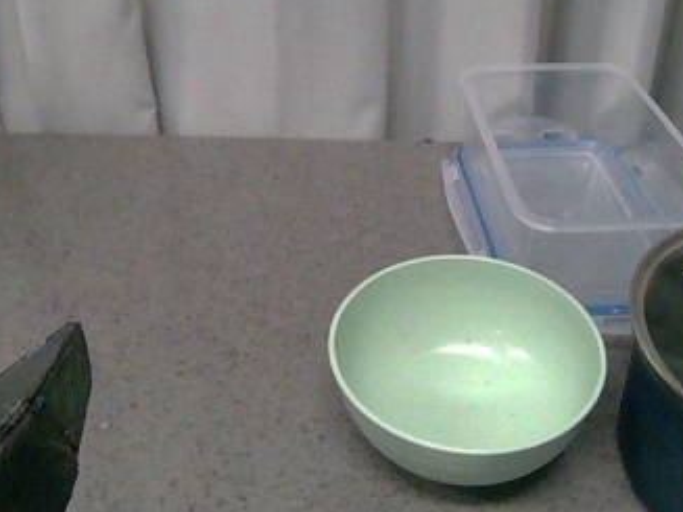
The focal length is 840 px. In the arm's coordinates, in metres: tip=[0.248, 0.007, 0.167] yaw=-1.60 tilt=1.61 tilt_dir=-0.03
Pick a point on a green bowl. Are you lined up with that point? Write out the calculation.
Green bowl: pixel (470, 366)
Going straight down, the gripper lands: below the image
Gap right in the image ≈ 0.052 m
Gap up in the image ≈ 0.278 m
Image right, in the arm's axes = (cos(yaw), sin(yaw)) = (cos(-1.60), sin(-1.60)) = (-0.029, -1.000)
Image up, in the arm's axes = (-sin(yaw), cos(yaw)) = (1.000, -0.029)
Move = gap right * image right + gap up * image up = 0.052 * (-0.029, -1.000) + 0.278 * (1.000, -0.029) = (0.276, -0.060) m
Target = tip + move = (0.248, 0.007) + (0.276, -0.060) = (0.524, -0.053) m
Length of the move = sqrt(0.276^2 + (-0.060)^2) = 0.282 m
Lined up (within 0.02 m)? 0.282 >= 0.02, so no
